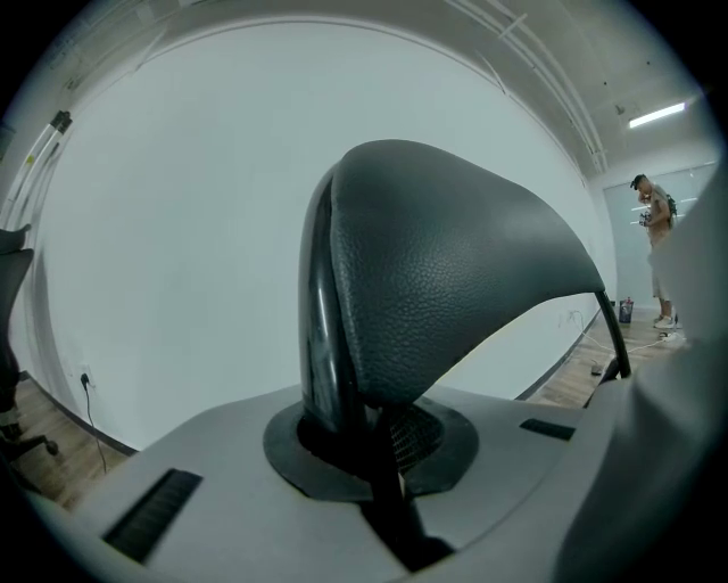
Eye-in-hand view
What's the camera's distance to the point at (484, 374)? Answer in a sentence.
The z-distance from the camera to the point at (484, 374) is 40.7 cm.
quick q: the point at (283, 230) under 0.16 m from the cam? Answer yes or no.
No
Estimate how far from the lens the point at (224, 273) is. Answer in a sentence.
The depth of the point at (224, 273) is 28.6 cm.
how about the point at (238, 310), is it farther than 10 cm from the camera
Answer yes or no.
Yes
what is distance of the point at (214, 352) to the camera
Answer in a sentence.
Looking through the camera, the point at (214, 352) is about 27.9 cm away.
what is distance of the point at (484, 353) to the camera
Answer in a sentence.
Relative to the camera, the point at (484, 353) sits at a depth of 40.3 cm.
